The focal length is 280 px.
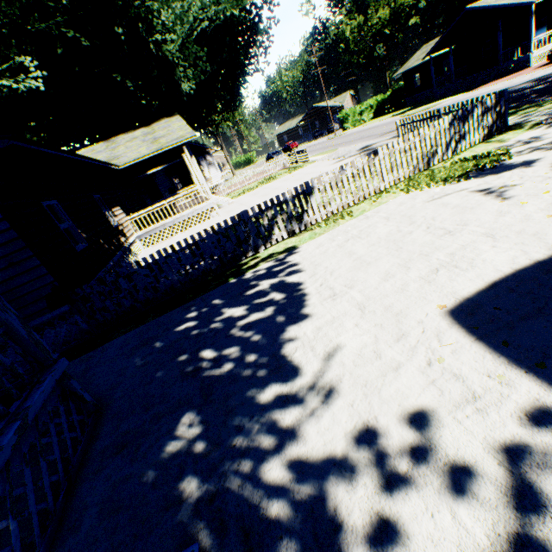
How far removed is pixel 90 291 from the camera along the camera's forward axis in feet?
22.9

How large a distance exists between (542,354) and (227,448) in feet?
10.5

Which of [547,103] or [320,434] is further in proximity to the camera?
[547,103]

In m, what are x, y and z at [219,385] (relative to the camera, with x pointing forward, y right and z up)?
(3.84, -0.79, -1.52)

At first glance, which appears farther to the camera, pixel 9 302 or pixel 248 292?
pixel 9 302

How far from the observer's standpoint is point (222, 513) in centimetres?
240

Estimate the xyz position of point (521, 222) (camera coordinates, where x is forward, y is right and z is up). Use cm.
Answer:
(450, 400, 88)

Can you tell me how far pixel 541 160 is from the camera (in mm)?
6293

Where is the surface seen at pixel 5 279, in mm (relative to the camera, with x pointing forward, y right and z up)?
(6289, -6161, -88)

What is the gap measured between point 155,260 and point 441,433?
22.7 feet

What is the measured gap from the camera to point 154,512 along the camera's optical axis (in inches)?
104

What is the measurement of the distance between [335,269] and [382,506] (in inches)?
154

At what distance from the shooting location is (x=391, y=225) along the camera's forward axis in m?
6.31

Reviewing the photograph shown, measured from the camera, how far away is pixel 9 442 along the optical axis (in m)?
2.67

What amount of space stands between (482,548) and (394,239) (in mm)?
4790

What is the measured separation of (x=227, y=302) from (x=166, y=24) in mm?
18458

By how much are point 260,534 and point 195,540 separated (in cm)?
59

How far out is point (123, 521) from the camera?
2.67 meters

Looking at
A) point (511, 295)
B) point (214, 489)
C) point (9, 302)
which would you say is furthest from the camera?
point (9, 302)

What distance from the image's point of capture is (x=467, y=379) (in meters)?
2.61

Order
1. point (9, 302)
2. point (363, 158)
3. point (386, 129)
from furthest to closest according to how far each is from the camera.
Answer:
point (386, 129)
point (363, 158)
point (9, 302)

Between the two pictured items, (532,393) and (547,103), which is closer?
(532,393)

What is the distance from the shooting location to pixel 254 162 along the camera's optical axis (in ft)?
236
